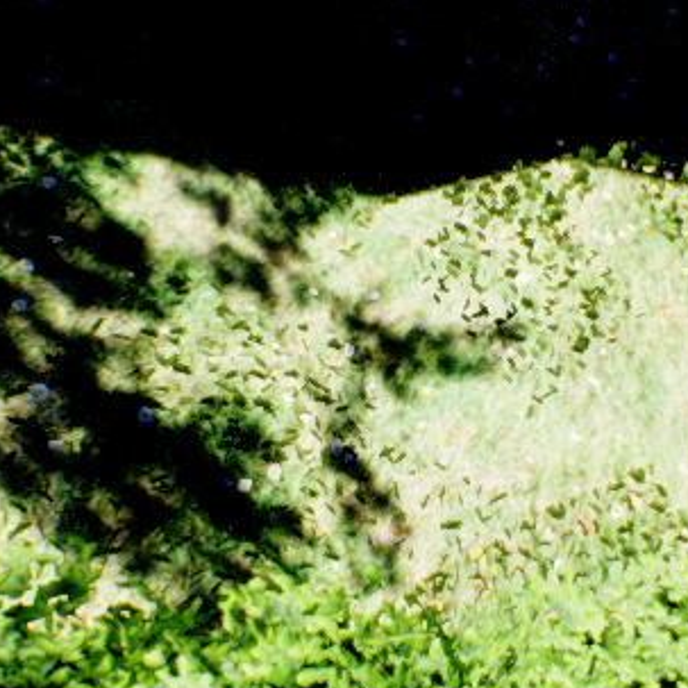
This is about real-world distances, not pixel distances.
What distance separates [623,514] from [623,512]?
1 centimetres

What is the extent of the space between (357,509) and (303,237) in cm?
182

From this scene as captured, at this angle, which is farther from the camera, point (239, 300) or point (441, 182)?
point (441, 182)

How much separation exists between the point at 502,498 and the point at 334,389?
119 centimetres

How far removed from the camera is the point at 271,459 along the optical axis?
4.06 metres

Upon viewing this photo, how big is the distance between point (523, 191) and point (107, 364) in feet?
9.81

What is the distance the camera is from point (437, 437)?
4.28m

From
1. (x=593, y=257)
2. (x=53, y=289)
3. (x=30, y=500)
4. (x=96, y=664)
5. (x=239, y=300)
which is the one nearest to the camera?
(x=96, y=664)

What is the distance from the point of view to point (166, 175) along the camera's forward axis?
15.5ft

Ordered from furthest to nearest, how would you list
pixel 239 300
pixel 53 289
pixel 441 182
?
pixel 441 182 > pixel 239 300 > pixel 53 289

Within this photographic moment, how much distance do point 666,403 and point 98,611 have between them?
353 centimetres

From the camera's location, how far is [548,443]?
4.17 metres

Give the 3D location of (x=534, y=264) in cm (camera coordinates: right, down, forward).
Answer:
(130, -54, 478)

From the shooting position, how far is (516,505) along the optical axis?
4045mm

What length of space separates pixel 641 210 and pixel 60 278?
4.09 m

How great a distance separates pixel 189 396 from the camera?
4.12 metres

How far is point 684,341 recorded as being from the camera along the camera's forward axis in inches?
195

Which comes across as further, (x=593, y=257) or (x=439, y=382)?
(x=593, y=257)

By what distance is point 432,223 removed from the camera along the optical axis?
16.3ft

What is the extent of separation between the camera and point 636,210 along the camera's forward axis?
17.8ft

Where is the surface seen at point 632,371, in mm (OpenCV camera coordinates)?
(1947, 183, 4640)

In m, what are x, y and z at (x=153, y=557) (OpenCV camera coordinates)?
(-0.89, 1.03, 3.68)

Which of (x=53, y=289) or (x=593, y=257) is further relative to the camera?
(x=593, y=257)
